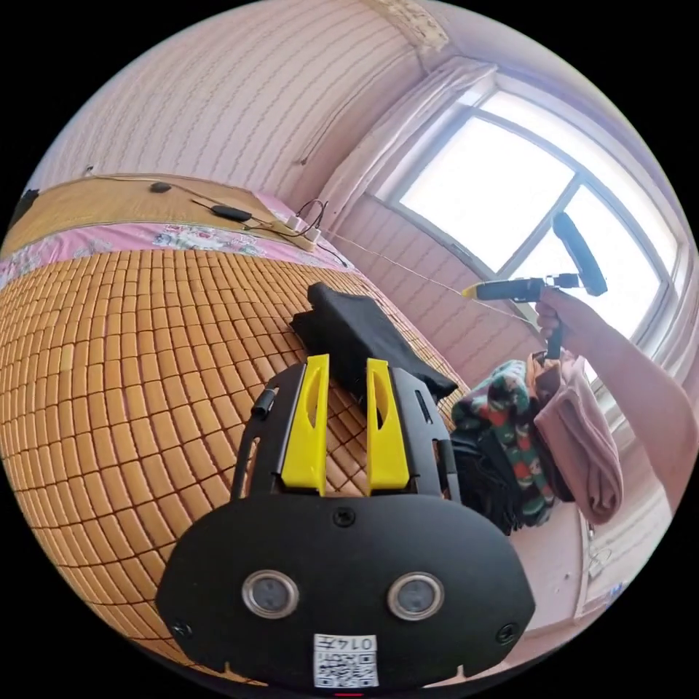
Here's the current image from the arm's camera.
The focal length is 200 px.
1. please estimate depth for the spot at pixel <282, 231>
Approx. 705 millimetres.
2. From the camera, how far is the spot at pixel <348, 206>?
Approx. 1201 millimetres.
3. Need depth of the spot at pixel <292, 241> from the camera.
Approx. 722 millimetres.
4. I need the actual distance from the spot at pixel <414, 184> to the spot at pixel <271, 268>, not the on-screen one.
Approx. 1378 millimetres.
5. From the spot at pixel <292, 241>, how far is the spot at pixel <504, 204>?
Approx. 1325 millimetres.
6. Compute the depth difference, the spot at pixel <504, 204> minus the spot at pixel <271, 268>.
Approx. 343 millimetres.
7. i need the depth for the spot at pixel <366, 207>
Approx. 1266 millimetres.
